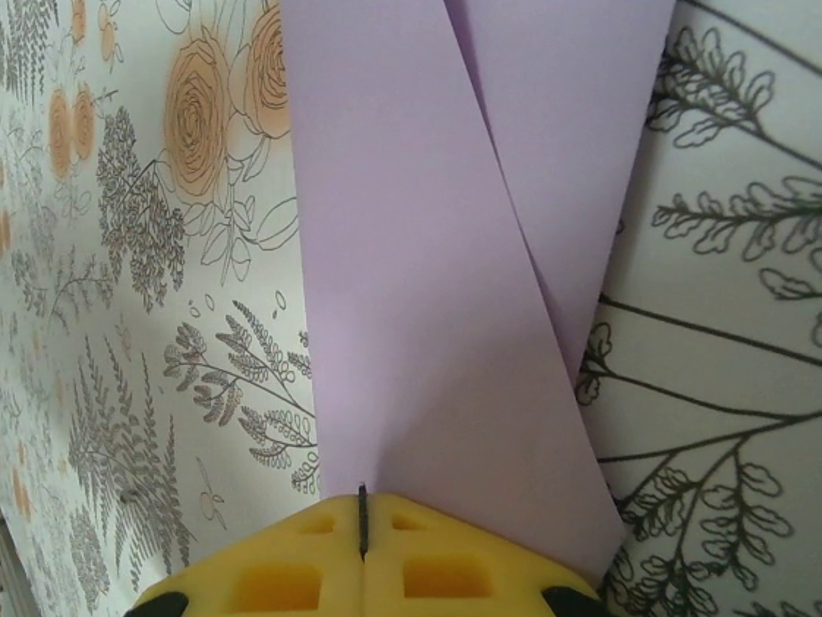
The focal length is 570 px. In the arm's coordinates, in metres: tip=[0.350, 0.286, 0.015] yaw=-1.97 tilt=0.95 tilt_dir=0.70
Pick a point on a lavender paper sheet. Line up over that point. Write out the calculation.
Lavender paper sheet: pixel (446, 402)
Going straight down, the gripper lands at: (390, 514)
Offset right in the image: about 0.015 m
Offset up in the image: about 0.021 m
Image right, in the arm's axes = (cos(yaw), sin(yaw)) = (cos(-1.97), sin(-1.97)) = (-0.389, -0.921)
Image up, in the arm's axes = (-sin(yaw), cos(yaw)) = (0.921, -0.389)
Move = offset right * image right + offset up * image up = 0.015 * (-0.389, -0.921) + 0.021 * (0.921, -0.389) = (0.014, -0.022) m
Target = tip + move = (0.350, 0.286) + (0.014, -0.022) = (0.364, 0.264) m
Length of the move = sqrt(0.014^2 + (-0.022)^2) = 0.026 m
Lined up to begin with (within 0.02 m)? 0.026 >= 0.02, so no
